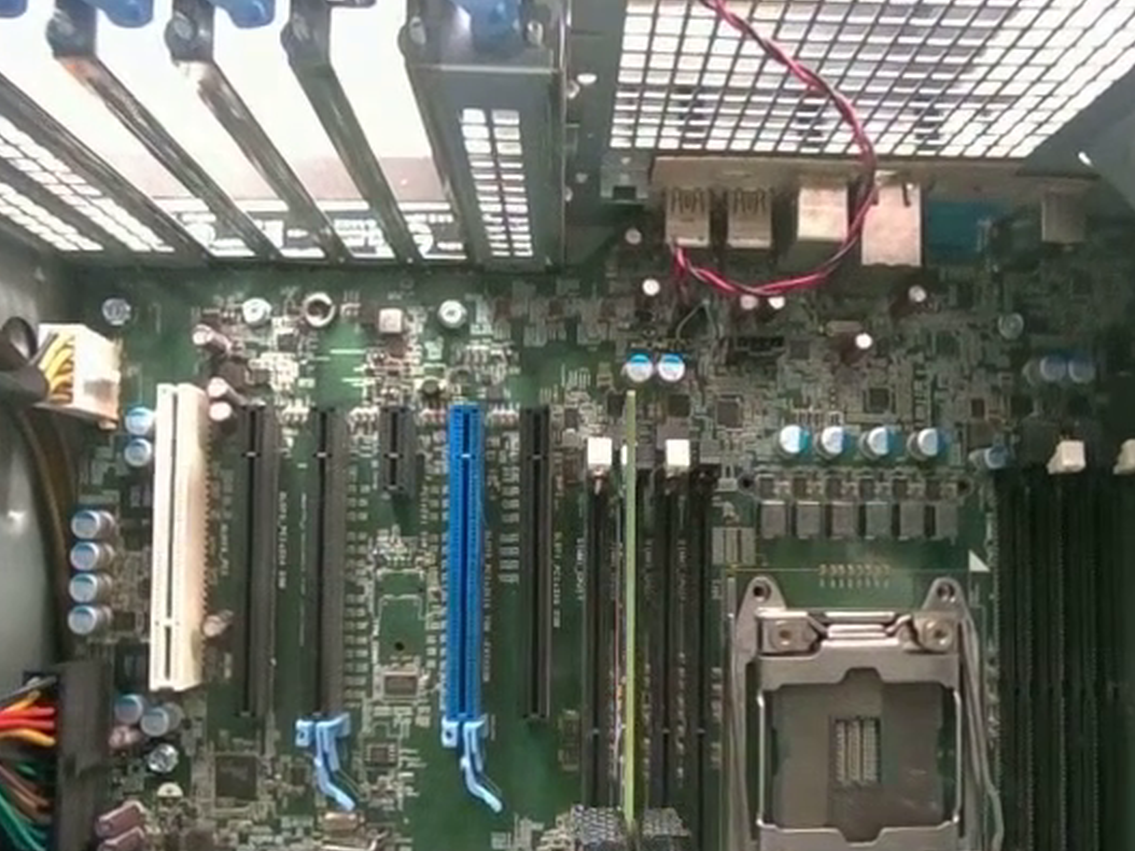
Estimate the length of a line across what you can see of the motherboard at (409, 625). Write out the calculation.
Real size ≈ 27.7 cm
Endpoints: (82, 650), (1003, 580)
Size in the image = √((1003 - 82)² + (650 - 580)²) = 924 px
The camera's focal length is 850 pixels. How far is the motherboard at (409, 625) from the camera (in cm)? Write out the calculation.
Depth = focal length · real size / size in the image = 850 · 27.7 / 924 = 25.5 cm
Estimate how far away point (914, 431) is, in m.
0.258
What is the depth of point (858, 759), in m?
0.251
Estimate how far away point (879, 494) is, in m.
0.257
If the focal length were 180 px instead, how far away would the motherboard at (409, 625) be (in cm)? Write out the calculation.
Depth = focal length · real size / size in the image = 180 · 27.7 / 924 = 5.4 cm
